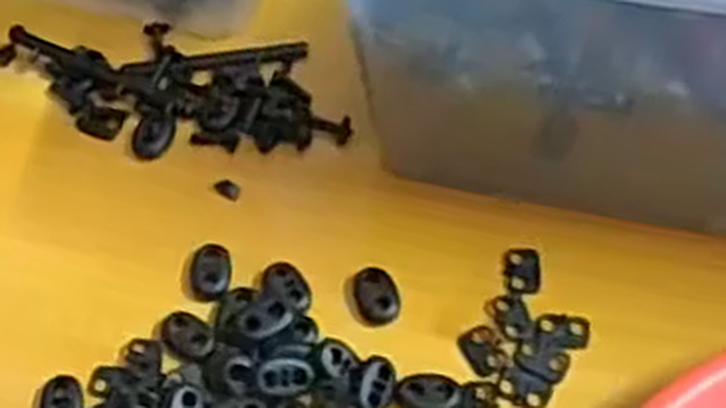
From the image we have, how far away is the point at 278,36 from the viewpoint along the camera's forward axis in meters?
0.503

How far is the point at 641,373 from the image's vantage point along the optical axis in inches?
16.60

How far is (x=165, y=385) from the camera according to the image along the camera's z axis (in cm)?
41.0

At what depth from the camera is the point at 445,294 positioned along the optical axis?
1.431 ft

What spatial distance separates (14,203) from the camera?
0.458m

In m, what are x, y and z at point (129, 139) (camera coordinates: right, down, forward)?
(-0.092, -0.025, 0.475)

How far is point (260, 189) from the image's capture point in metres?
0.461

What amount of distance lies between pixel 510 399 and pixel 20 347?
172 mm

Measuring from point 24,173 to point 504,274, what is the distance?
0.187 m

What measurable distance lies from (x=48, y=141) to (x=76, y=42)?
0.048 meters

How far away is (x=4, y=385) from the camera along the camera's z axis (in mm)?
414

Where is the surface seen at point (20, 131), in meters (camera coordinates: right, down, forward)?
(-0.136, -0.029, 0.477)

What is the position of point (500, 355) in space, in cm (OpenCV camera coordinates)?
(4.7, 5.2, 42.3)

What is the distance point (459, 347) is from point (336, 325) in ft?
0.142

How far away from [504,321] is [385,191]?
6.9 cm

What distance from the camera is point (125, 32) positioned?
505mm

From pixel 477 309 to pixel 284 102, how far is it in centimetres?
11.6

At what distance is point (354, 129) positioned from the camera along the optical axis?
0.475 metres
